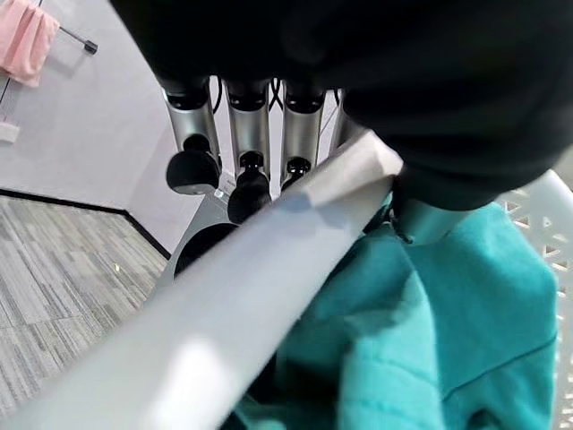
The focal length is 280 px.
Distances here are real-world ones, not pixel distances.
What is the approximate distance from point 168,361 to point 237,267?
0.107 feet

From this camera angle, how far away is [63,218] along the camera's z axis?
1431 millimetres

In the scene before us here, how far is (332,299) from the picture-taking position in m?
0.118

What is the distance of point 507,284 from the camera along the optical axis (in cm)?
11.5

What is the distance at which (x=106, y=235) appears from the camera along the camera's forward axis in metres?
1.506

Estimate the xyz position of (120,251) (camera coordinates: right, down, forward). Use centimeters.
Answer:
(-88.7, 10.8, 144.5)

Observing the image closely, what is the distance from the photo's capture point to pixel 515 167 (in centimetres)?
6.5

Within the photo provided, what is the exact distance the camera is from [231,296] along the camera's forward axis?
87 mm

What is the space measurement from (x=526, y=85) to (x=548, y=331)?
90 mm

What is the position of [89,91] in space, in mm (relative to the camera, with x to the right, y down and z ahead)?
(-999, -682, 1381)

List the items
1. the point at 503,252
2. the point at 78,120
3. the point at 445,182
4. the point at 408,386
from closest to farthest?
1. the point at 445,182
2. the point at 408,386
3. the point at 503,252
4. the point at 78,120

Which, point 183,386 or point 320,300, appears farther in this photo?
point 320,300

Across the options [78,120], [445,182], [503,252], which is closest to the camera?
[445,182]

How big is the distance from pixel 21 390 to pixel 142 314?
3.095 feet

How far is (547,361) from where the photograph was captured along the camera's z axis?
10.6 centimetres

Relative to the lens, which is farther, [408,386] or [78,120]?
[78,120]

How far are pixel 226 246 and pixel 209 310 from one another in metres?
0.024

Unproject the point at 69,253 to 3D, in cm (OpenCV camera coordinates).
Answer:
(-96.1, 10.2, 120.7)

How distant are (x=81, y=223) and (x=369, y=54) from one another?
181.4 centimetres

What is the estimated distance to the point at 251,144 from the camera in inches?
5.47

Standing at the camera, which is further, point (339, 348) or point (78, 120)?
point (78, 120)

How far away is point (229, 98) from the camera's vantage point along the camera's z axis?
11.8 cm

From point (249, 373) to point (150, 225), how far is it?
1.893 meters
